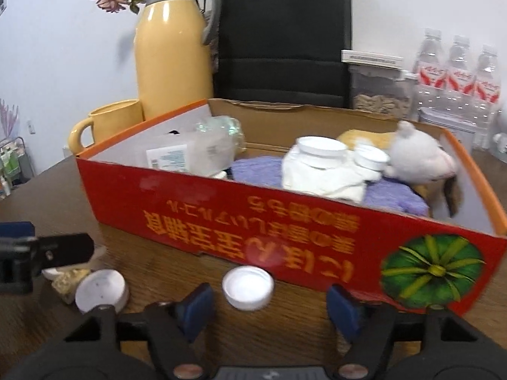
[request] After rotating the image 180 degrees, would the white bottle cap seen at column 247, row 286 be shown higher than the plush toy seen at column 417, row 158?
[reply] yes
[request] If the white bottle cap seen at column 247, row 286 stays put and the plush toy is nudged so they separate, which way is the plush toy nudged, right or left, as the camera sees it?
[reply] right
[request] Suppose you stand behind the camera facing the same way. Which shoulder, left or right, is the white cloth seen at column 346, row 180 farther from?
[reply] left
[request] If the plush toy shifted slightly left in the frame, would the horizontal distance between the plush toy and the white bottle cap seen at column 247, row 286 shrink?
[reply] yes
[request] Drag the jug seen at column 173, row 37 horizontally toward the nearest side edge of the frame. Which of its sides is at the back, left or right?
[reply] right
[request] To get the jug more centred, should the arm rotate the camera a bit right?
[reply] no
